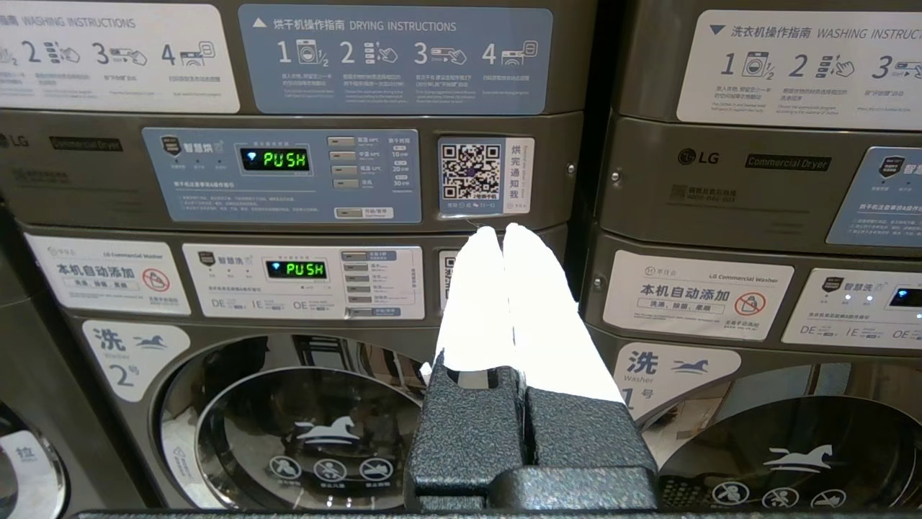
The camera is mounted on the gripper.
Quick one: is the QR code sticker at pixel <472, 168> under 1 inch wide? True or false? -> False
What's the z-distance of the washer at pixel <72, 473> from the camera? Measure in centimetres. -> Maybe 79.1 centimetres.
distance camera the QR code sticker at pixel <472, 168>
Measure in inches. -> Around 19.5 inches.
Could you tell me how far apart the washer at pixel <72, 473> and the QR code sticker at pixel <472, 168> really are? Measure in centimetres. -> Best guess: 86.4 centimetres.
